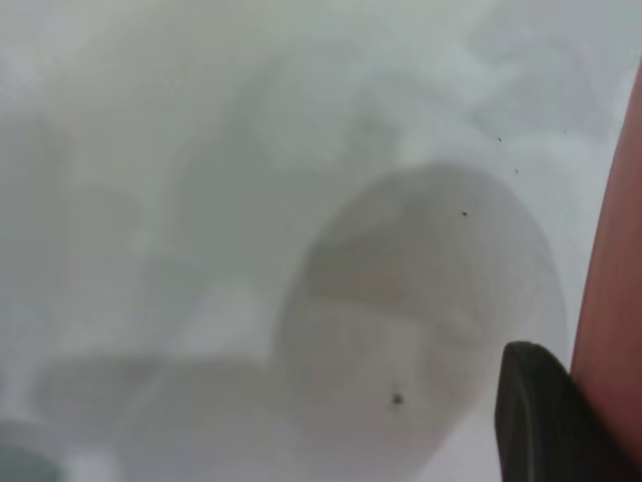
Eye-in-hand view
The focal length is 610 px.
Operator: Estimate the camera's range to the surface at (184, 301).
a: 20 inches b: 11 inches
Robot: b
Operator: depth from camera for the surface at (290, 201)
a: 22 inches b: 12 inches
Robot: b
Operator: How much distance lies between the surface at (219, 22) and the surface at (184, 301), point to point?
a: 6 inches b: 10 inches
Robot: a
Operator: What is the Euclidean distance between the surface at (145, 287) and the surface at (399, 410)?
a: 20 inches b: 10 inches c: 3 inches d: 5 inches
Robot: d
Operator: Find the distance between the surface at (290, 201) and the surface at (345, 365).
a: 18 inches b: 10 inches c: 3 inches d: 6 inches
Robot: c
Operator: Please tell me the depth of the surface at (399, 410) as seen from the camera.
a: 22 inches b: 11 inches
Robot: b
